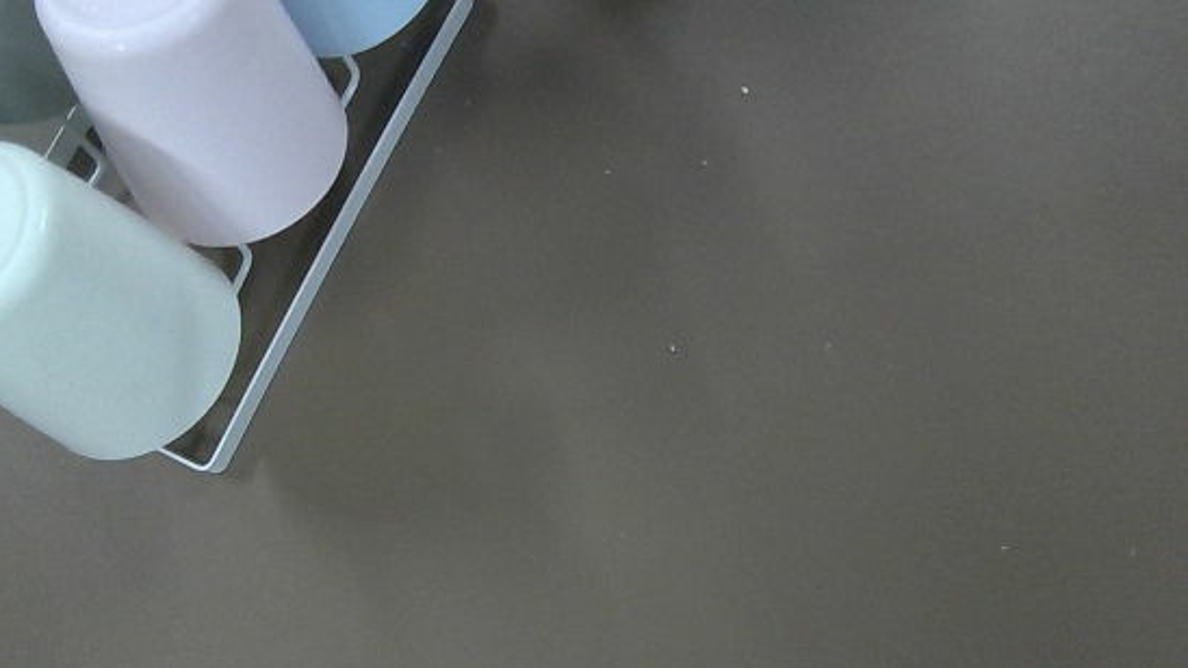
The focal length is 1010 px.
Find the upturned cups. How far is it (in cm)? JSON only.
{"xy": [185, 66], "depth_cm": 27.1}
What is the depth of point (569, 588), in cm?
38.3
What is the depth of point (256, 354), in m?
0.41
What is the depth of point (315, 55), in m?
0.34
